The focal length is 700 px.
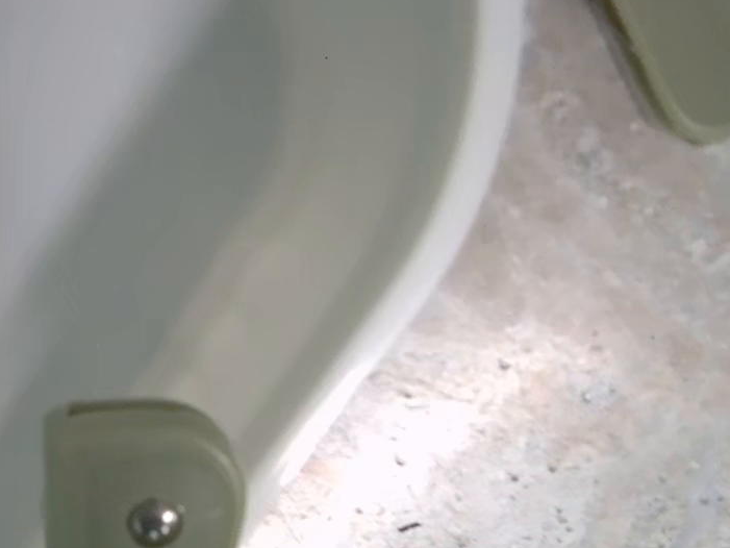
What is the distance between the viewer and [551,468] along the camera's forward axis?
0.609 ft

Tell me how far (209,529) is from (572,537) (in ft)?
0.456

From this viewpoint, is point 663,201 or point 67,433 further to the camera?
point 663,201

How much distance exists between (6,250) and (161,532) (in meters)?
0.095

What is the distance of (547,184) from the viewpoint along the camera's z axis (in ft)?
0.570

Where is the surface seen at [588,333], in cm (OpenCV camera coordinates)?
(4.7, 1.4, 18.2)

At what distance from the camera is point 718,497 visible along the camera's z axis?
198mm

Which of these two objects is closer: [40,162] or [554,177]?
[40,162]

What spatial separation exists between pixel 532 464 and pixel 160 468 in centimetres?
13.0

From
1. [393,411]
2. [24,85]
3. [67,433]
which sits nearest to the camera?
[67,433]

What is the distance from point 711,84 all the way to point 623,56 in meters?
0.016

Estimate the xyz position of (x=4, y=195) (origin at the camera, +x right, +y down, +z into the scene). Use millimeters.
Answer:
(-75, -17, 140)

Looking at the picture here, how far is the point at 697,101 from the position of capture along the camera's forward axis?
0.550 feet

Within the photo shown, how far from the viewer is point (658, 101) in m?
0.169

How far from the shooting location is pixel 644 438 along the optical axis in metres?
0.190

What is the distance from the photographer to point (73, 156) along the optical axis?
0.469 ft

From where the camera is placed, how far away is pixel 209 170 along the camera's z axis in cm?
15.0

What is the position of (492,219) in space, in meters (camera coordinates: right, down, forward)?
(0.024, -0.009, 0.171)

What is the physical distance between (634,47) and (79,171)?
0.359ft

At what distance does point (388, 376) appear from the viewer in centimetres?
17.1

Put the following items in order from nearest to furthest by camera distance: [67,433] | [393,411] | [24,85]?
1. [67,433]
2. [24,85]
3. [393,411]

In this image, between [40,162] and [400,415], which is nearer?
[40,162]

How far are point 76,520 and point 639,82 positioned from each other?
14.1 cm
